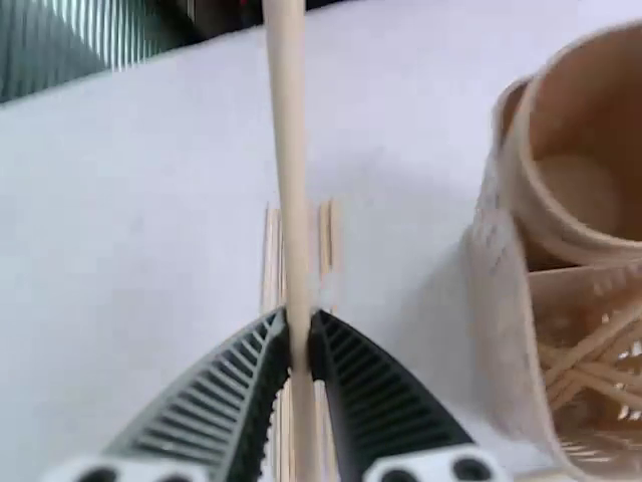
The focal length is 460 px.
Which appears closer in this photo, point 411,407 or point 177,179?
point 411,407

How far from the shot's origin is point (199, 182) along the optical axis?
36.7 centimetres

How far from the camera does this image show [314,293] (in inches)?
13.01

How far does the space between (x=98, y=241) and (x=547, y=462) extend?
35.5cm

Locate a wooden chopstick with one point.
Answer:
(285,150)

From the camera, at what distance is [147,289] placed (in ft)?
1.158

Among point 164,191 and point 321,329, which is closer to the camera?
point 321,329

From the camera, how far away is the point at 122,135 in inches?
15.38

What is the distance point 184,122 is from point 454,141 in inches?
8.64

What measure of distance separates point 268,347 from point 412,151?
0.261 metres

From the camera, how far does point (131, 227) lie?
367 millimetres

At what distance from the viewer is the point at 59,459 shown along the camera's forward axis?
336mm

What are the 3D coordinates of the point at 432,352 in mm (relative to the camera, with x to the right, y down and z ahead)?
(81, 77, 305)

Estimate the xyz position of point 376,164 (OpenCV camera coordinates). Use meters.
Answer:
(0.049, -0.055, 0.345)

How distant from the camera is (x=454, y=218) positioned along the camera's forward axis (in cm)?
32.4

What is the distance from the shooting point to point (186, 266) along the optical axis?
1.156 ft

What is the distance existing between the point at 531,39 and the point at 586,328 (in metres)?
0.214
